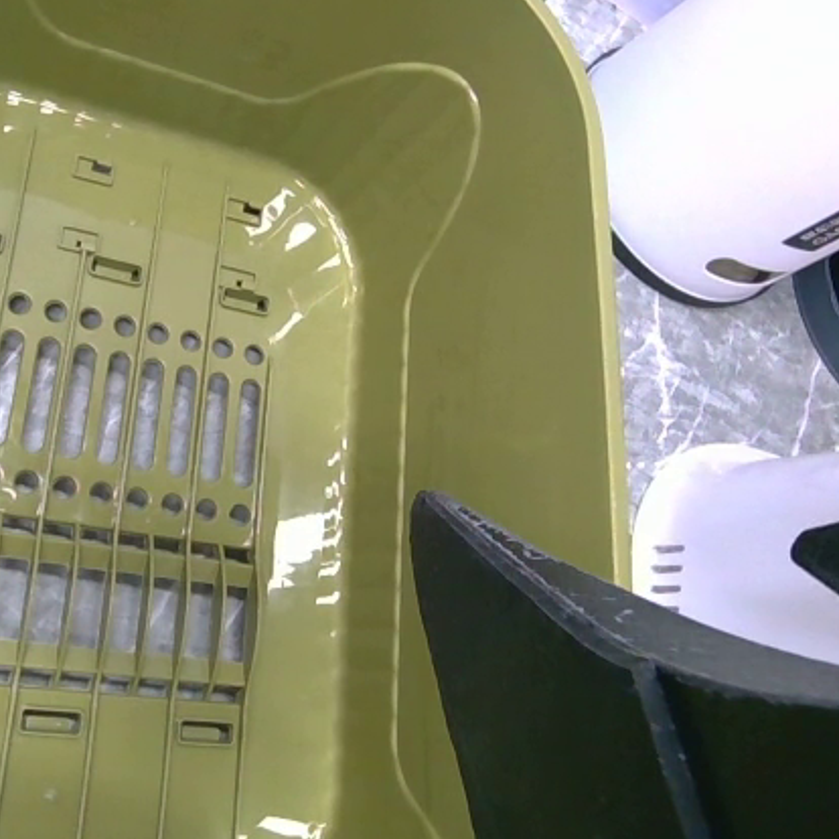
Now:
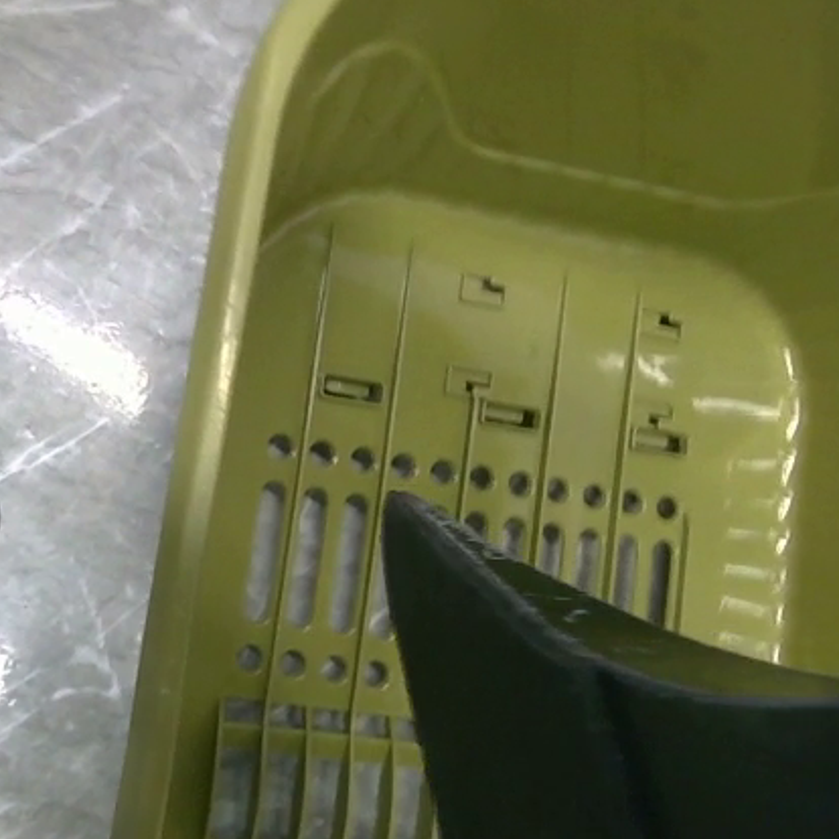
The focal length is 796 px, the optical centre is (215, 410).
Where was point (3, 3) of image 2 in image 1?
out of view
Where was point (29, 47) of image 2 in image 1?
out of view
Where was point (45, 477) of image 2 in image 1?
out of view
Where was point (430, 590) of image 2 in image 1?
on the gripper
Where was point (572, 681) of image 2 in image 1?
on the gripper
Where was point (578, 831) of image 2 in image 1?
on the gripper
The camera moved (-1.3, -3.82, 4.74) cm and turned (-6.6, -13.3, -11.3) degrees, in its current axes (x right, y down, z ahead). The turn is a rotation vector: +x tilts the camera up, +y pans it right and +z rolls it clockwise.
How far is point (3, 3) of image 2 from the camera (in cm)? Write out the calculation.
In image 1: out of view, so can't triangulate
Depth ~ 31.5 cm
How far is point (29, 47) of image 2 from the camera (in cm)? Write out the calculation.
In image 1: out of view, so can't triangulate
Depth ~ 31.5 cm
